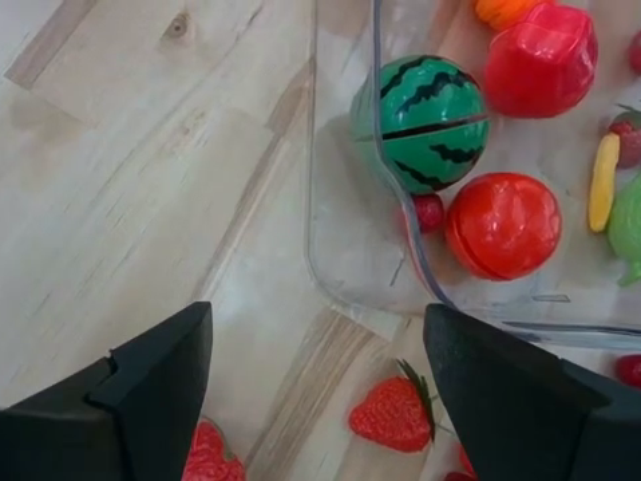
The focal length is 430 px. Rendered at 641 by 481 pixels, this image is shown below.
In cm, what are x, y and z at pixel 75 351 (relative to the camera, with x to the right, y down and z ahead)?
(-10.3, 4.7, 17.3)

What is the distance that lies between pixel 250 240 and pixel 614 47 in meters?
0.304

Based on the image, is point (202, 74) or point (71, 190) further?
point (202, 74)

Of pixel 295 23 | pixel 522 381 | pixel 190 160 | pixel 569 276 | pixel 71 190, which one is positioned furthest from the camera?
pixel 569 276

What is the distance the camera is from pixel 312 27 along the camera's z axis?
23.9cm

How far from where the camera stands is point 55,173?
180 millimetres

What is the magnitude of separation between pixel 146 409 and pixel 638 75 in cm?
39.7

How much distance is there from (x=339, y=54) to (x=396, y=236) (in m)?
0.105

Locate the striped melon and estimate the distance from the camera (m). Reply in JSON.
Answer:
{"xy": [426, 121], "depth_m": 0.188}

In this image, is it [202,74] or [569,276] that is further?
[569,276]

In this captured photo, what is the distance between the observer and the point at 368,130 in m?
0.203

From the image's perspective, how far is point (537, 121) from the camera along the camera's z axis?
0.949 ft

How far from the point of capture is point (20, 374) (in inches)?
6.46

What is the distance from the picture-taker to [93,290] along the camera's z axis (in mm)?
179

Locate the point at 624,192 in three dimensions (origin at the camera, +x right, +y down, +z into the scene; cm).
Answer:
(18.6, -3.0, 28.3)

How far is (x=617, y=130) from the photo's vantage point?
0.299 m

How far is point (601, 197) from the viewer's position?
0.944 feet

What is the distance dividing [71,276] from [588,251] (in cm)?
29.7
